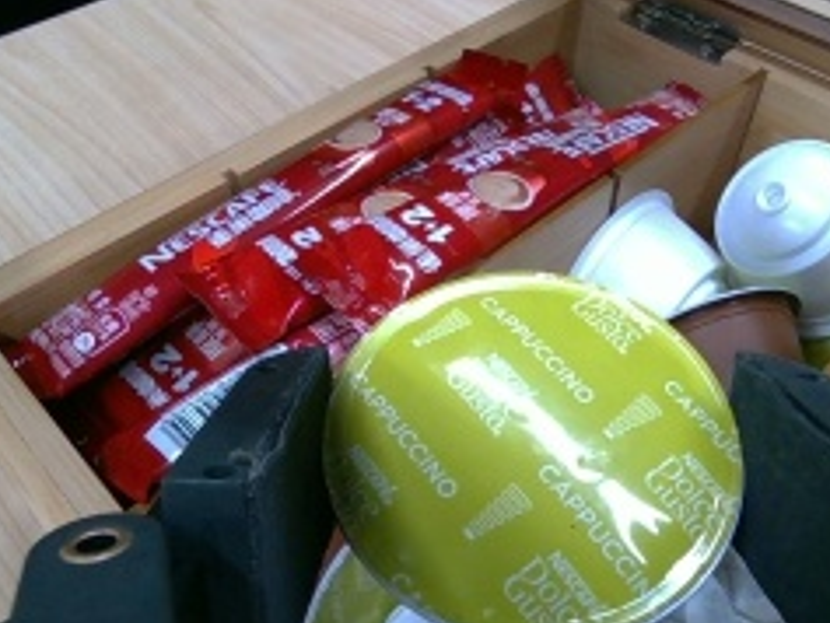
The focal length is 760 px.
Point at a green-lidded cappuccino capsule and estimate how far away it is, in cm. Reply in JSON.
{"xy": [534, 463], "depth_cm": 7.9}
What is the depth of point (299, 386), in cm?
8.5
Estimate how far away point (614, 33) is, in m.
0.246
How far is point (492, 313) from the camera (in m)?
0.091
